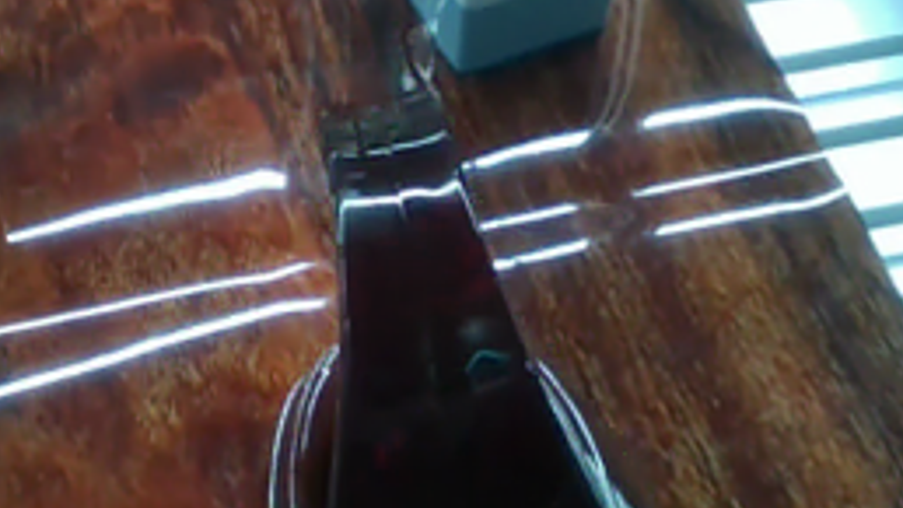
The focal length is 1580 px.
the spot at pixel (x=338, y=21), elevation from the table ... 0.0 centimetres
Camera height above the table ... 50.0 centimetres
